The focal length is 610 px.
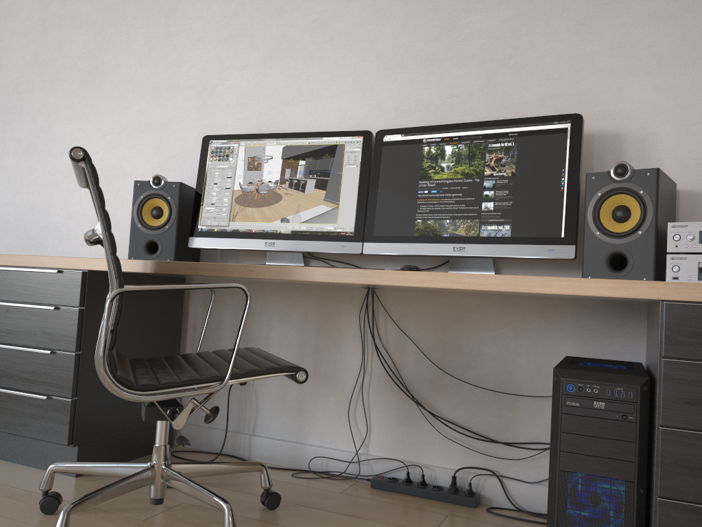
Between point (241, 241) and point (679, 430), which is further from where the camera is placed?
point (241, 241)

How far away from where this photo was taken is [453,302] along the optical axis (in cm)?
216

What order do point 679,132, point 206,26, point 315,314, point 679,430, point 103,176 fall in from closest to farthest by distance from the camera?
point 679,430 → point 679,132 → point 315,314 → point 206,26 → point 103,176

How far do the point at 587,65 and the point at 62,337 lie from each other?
2006mm

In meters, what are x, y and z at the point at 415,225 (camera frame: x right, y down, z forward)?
(0.22, -0.13, 2.08)

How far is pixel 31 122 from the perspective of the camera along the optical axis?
10.1ft

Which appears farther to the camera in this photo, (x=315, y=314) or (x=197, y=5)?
(x=197, y=5)

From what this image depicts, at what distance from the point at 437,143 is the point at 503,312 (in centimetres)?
62

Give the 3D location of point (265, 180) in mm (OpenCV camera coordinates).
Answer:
(-327, -319, 2329)

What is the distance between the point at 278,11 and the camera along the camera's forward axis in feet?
8.35

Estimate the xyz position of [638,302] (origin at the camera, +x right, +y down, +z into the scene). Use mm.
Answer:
(869, 117, 1837)

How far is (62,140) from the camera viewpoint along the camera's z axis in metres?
2.99

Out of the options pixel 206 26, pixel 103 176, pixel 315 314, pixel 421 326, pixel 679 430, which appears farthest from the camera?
pixel 103 176

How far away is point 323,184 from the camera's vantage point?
225cm

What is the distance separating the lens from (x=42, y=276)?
2.14 meters

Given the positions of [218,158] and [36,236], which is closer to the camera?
[218,158]

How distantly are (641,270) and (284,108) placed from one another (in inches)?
59.2

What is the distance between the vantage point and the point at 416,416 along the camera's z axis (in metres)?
2.18

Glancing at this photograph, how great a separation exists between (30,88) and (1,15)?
0.50 metres

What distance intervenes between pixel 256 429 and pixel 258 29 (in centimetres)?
166

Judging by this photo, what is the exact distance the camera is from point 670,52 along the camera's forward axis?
76.5 inches

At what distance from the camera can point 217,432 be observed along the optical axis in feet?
8.18

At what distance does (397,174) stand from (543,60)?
637 millimetres
